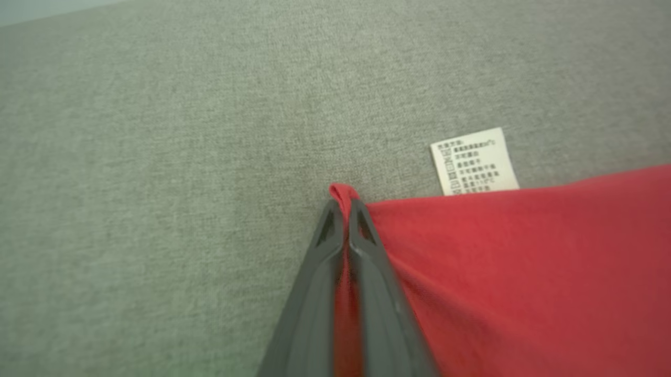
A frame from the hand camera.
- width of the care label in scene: 3 cm
